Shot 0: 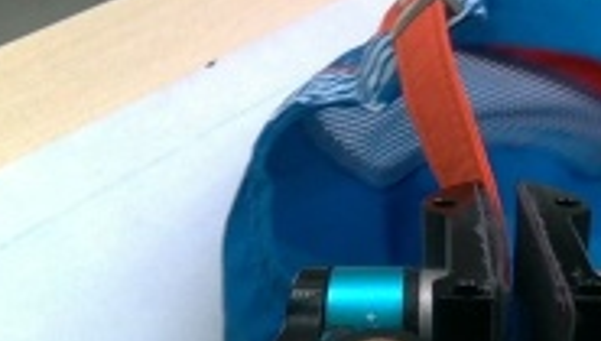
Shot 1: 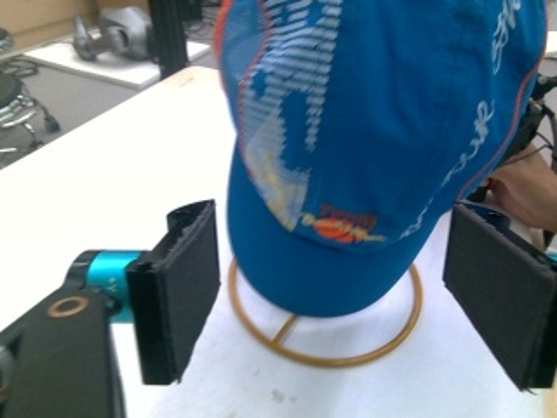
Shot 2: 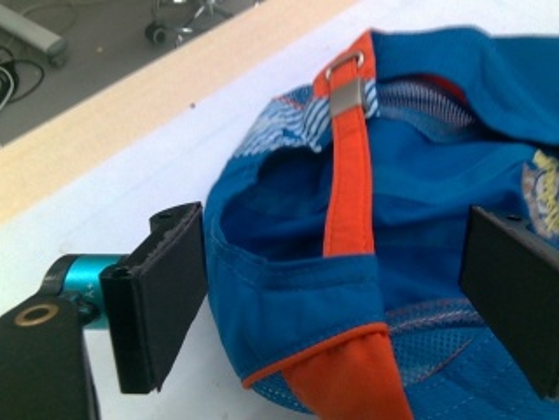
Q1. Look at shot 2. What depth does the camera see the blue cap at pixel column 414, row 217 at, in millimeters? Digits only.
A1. 144

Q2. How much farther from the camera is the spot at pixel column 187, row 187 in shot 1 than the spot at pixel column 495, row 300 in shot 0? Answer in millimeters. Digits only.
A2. 335

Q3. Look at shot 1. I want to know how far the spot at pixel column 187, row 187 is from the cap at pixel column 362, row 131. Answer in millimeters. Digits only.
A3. 311

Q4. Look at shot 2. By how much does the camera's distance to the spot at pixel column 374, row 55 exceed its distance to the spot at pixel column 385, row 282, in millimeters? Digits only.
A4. 38

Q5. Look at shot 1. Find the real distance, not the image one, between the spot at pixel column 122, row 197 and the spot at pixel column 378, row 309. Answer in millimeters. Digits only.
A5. 276

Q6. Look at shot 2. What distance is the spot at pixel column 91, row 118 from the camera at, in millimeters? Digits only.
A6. 244

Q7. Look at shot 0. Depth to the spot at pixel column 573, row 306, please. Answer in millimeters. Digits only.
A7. 75

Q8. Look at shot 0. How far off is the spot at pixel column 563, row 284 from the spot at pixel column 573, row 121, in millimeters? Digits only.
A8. 132

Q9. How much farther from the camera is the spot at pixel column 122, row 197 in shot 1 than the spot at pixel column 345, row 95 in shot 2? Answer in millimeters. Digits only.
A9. 236

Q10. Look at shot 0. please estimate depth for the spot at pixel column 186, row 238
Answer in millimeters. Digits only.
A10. 211

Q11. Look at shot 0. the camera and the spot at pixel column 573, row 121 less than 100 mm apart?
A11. no

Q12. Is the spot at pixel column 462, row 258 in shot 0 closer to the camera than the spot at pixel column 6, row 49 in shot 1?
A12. yes

